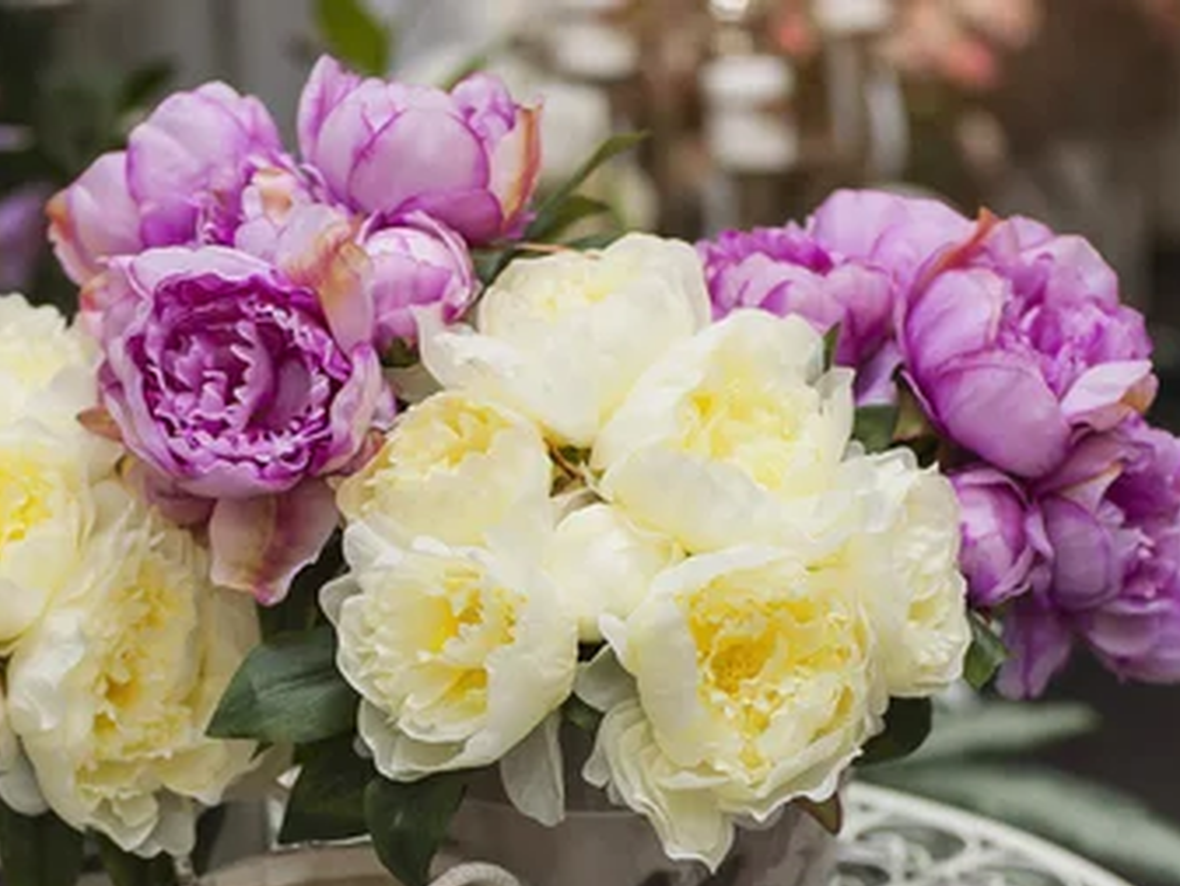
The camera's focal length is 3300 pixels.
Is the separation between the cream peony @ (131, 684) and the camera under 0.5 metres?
No

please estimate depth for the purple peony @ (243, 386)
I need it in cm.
About 105.9 centimetres

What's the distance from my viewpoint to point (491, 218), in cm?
About 111.7 centimetres

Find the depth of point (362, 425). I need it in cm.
About 106.5 centimetres

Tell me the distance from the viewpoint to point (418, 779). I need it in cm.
About 107.3 centimetres

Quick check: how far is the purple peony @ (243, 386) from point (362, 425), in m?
About 0.040 metres

